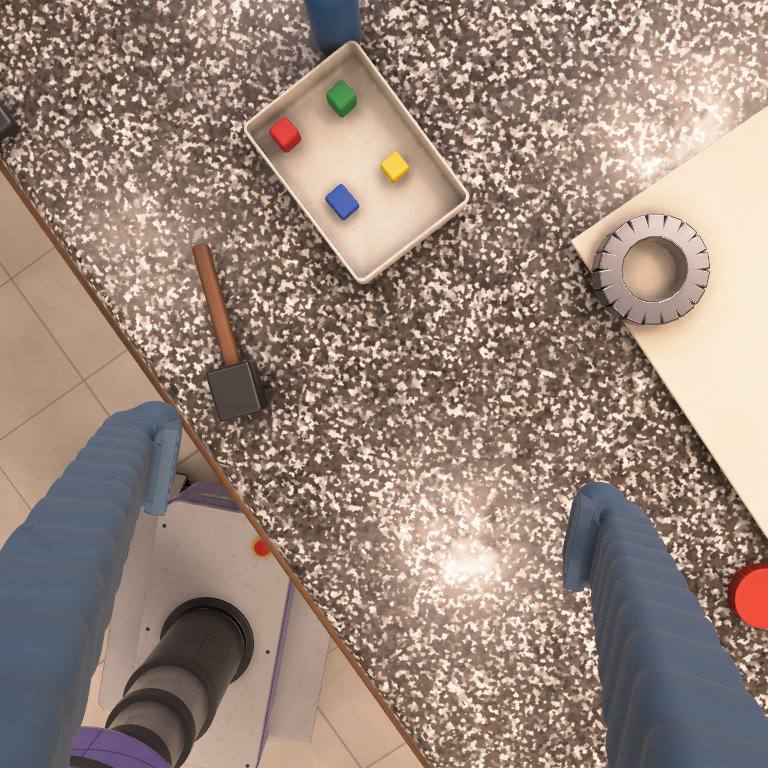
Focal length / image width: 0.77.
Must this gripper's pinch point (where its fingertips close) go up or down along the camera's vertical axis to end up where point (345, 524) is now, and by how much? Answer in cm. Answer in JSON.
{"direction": "down", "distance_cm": 8.9}

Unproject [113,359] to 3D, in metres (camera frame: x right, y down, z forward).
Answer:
(-0.659, -0.060, 1.463)

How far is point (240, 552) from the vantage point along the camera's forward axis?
124.5 centimetres

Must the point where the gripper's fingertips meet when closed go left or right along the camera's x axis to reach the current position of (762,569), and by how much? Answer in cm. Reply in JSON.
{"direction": "right", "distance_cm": 37.2}

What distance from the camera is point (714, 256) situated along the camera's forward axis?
561 millimetres

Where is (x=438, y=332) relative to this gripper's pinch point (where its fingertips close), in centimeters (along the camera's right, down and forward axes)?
(5.8, -10.2, 28.8)

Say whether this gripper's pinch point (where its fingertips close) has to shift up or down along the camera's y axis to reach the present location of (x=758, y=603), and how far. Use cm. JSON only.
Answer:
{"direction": "down", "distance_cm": 16.2}

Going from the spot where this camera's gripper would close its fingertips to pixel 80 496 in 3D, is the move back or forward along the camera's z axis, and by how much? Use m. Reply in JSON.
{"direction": "back", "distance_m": 0.138}

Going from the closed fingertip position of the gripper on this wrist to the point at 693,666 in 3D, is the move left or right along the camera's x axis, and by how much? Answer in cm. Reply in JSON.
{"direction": "right", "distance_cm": 7.0}

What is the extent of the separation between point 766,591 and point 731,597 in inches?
1.24

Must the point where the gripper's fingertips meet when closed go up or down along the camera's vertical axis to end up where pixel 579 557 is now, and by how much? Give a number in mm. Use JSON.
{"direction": "down", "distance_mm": 23}

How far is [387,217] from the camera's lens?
0.58 metres

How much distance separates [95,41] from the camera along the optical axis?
57.4cm

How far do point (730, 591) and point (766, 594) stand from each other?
0.03 m

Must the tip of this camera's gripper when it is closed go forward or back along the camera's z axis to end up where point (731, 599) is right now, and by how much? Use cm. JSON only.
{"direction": "forward", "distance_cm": 29.4}

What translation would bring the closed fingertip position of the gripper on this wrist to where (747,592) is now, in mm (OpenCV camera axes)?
(359, 151, 286)

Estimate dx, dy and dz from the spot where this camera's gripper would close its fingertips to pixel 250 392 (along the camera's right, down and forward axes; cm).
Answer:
(-12.0, -4.4, 26.4)

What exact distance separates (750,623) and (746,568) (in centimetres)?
5.2

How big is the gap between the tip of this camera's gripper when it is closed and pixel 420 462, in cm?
30.1

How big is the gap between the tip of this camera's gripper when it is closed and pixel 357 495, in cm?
30.8
